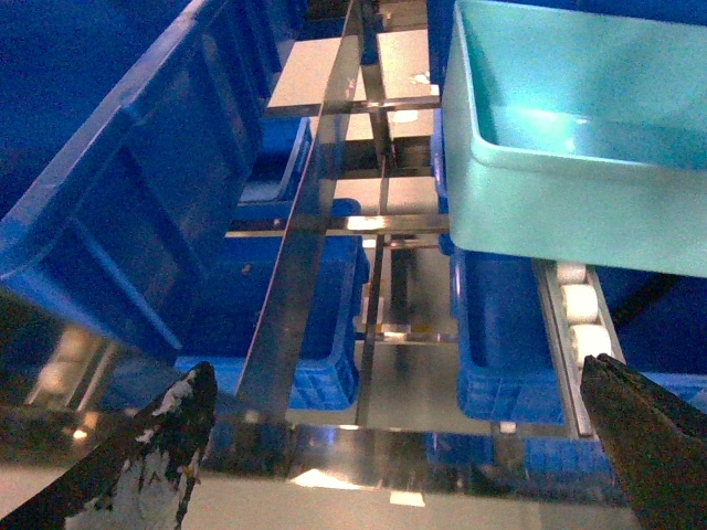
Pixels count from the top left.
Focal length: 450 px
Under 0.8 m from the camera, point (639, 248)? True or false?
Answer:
True.
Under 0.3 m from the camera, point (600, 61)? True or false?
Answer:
False.
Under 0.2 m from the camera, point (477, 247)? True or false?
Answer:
False.
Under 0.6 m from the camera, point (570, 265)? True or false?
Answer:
True.
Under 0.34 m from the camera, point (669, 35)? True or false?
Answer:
False.
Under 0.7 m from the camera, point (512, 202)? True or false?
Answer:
True.
